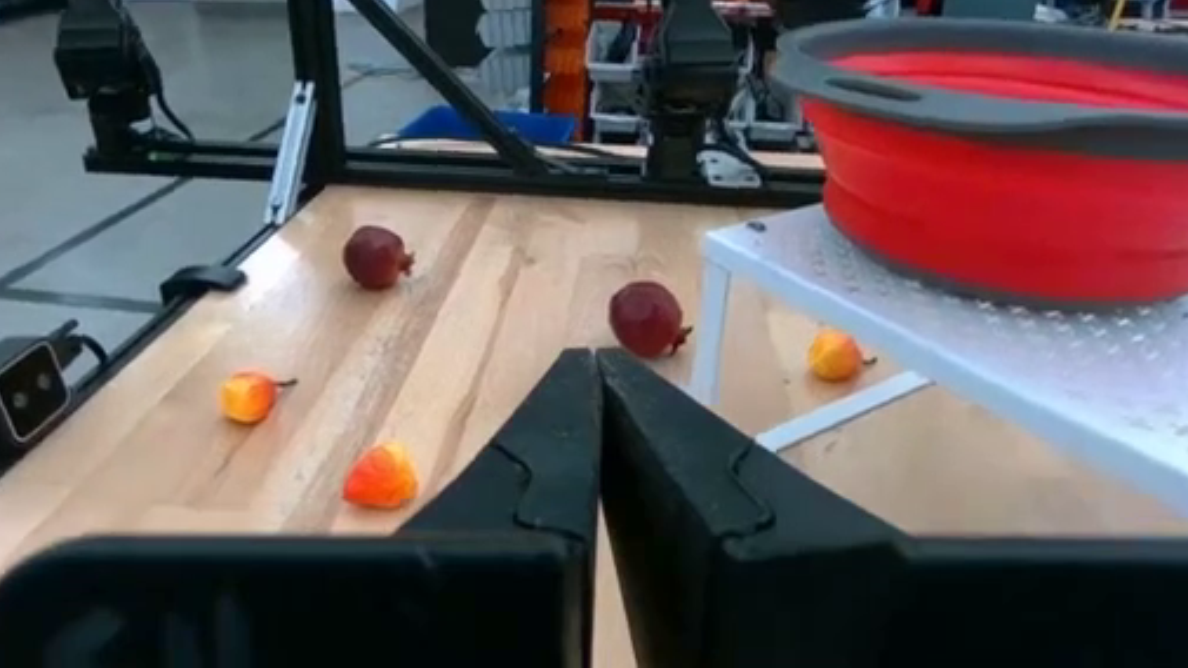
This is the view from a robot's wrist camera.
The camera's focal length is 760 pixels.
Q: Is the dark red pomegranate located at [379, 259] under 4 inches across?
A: Yes
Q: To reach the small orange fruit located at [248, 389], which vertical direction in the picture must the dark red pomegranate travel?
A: Down
